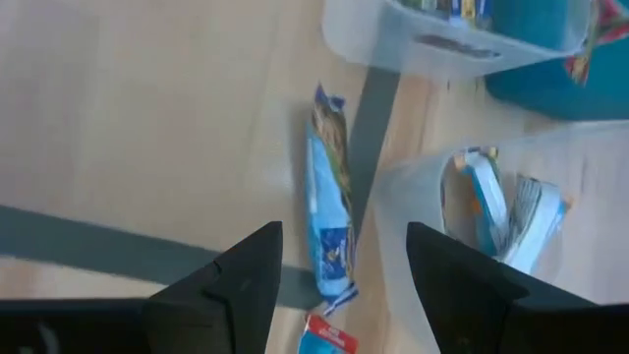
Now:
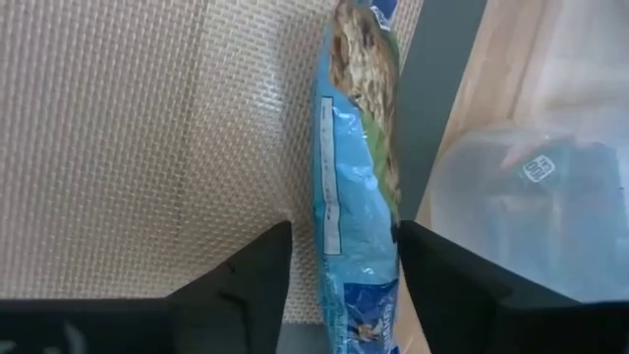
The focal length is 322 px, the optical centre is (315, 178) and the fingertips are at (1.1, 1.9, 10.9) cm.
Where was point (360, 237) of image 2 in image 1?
[326, 203]
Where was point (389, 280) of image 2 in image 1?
[342, 226]
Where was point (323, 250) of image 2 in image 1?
[309, 211]
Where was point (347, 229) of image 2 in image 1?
[320, 199]
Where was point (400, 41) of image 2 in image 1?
[347, 118]
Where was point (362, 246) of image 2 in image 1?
[327, 207]
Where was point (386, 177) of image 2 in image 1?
[338, 174]
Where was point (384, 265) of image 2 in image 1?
[339, 218]
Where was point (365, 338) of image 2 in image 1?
[331, 258]
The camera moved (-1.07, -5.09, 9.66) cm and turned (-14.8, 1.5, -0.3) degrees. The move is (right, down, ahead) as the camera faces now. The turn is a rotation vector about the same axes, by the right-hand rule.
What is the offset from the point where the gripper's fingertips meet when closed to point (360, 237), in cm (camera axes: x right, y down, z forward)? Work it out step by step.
Match in image 1: (326, 203)
Lens distortion: small
With the camera's turn undone = (326, 203) rotated by (14.8, -1.5, 0.3) degrees = (318, 119)
Parallax in y = 119 - 237 = -118 px
Pixels from centre = 119 - 178 = -59 px
Depth = (focal length × move down - pixels from centre × move ahead) / parallax = (322 × (-5.09) - (-59) × 9.66) / (-118) = (-1638.98 - (-569.94)) / (-118) = -1069.04 / (-118) = 9.1 cm
Right of the camera = (x - centre x) × depth / focal length = (360 - 315) × 9.1 / 322 = 1.3 cm
Down from the camera = (y - centre y) × depth / focal length = (237 - 178) × 9.1 / 322 = 1.7 cm
From the fingertips = (right, down, depth) - fingertips = (1.3, 1.7, 9.1) - (1.1, 1.9, 10.9) = (0.2, -0.2, -1.8) cm
Between the fingers? yes
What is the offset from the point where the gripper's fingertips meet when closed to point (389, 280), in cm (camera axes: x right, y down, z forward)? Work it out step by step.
Match in image 1: (342, 226)
Lens distortion: small
With the camera's turn undone = (342, 226) rotated by (14.8, -1.5, 0.3) degrees = (333, 142)
Parallax in y = 142 - 280 = -138 px
Pixels from centre = 142 - 178 = -36 px
Depth = (focal length × move down - pixels from centre × move ahead) / parallax = (322 × (-5.09) - (-36) × 9.66) / (-138) = (-1638.98 - (-347.76)) / (-138) = -1291.22 / (-138) = 9.4 cm
Right of the camera = (x - centre x) × depth / focal length = (389 - 315) × 9.4 / 322 = 2.2 cm
Down from the camera = (y - centre y) × depth / focal length = (280 - 178) × 9.4 / 322 = 3.0 cm
From the fingertips = (right, down, depth) - fingertips = (2.2, 3.0, 9.4) - (1.1, 1.9, 10.9) = (1.1, 1.1, -1.5) cm
Between the fingers? yes
